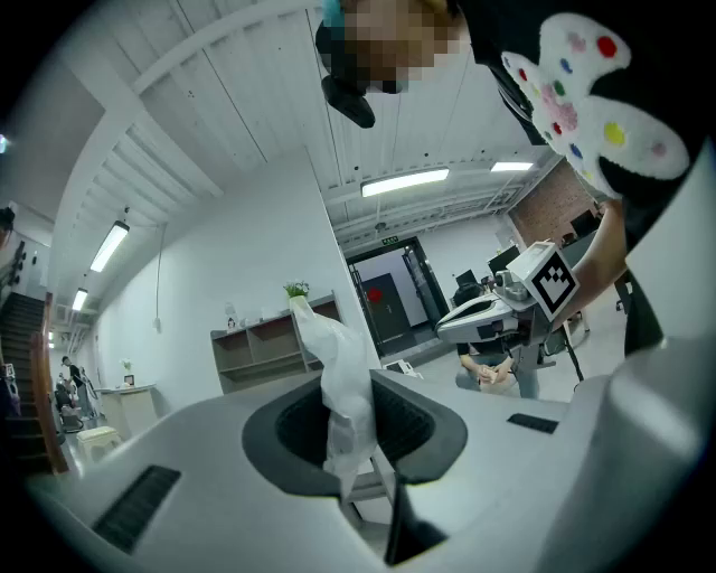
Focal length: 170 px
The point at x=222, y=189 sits 131 cm from the camera.
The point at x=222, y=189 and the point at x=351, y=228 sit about 219 cm from each other.
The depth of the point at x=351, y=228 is 308 cm.
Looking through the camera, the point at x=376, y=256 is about 438 cm away.
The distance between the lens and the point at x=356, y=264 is 452 cm.
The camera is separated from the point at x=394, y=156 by 190 cm.
